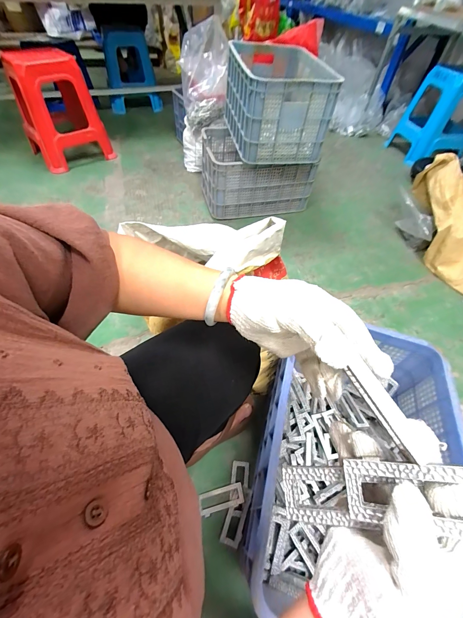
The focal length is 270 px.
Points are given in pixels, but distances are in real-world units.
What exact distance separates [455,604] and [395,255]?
1336 millimetres

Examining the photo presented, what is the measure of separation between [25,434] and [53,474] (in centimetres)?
2.6

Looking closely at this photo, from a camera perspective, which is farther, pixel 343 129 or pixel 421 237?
pixel 343 129

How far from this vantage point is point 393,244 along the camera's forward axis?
51.88 inches

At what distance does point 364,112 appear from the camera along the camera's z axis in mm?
2056

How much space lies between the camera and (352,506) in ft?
0.685

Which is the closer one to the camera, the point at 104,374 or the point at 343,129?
the point at 104,374

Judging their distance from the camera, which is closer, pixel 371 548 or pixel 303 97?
pixel 371 548

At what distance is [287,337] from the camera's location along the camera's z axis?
271mm

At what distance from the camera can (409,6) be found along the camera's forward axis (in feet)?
5.833

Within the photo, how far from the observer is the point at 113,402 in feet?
0.639

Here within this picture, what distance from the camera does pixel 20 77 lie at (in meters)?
1.271

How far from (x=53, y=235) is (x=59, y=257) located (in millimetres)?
20

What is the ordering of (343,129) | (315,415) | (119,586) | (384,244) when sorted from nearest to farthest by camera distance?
(119,586)
(315,415)
(384,244)
(343,129)

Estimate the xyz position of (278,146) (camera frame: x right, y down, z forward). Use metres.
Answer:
(0.193, -0.666, 1.102)

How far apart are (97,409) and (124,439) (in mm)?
28

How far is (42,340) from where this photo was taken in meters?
0.193

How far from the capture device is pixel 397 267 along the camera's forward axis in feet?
3.928

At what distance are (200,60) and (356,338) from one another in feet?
5.770

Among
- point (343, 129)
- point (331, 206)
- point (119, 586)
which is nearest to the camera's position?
point (119, 586)

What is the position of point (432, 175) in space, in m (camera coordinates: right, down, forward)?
(0.857, -0.570, 1.142)

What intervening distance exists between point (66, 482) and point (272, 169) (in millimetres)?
1299

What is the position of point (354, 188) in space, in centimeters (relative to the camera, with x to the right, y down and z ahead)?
(72.3, -71.2, 157.9)
